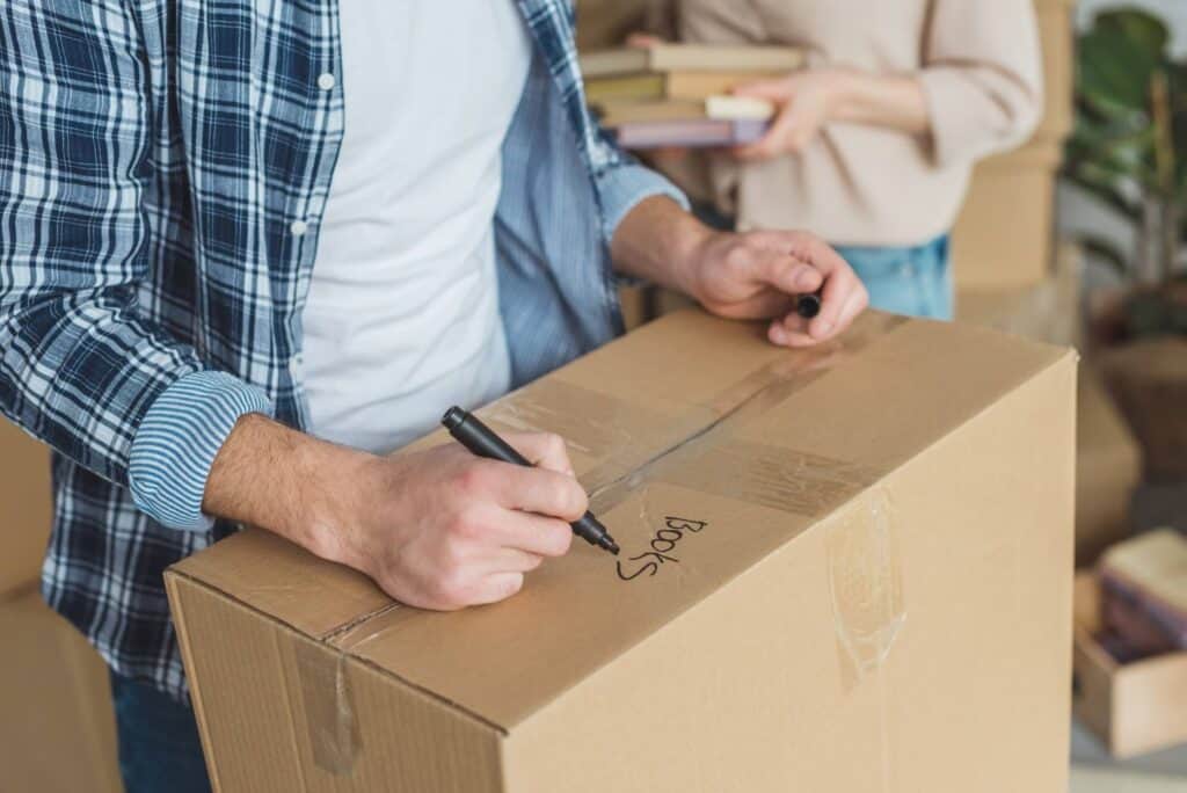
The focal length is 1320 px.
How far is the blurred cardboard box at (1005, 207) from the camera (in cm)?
211.1
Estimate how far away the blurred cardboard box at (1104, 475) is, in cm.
216.4
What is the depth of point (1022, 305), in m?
2.152
